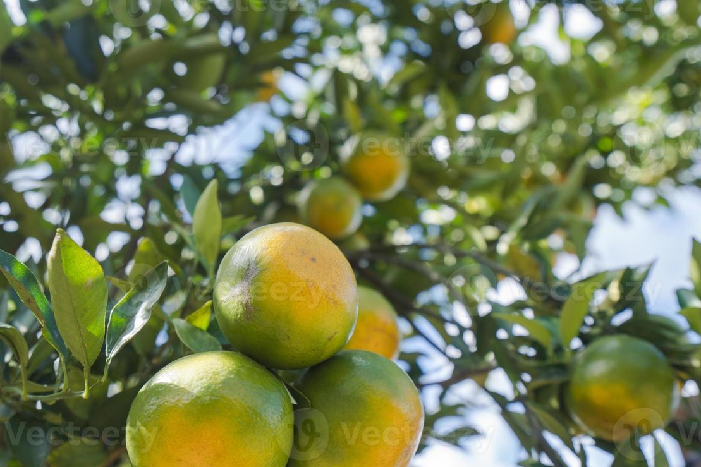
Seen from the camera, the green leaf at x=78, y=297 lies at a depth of thirty-four centimetres.
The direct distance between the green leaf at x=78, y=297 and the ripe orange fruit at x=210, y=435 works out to seven centimetres.
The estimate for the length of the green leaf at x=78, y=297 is six centimetres.
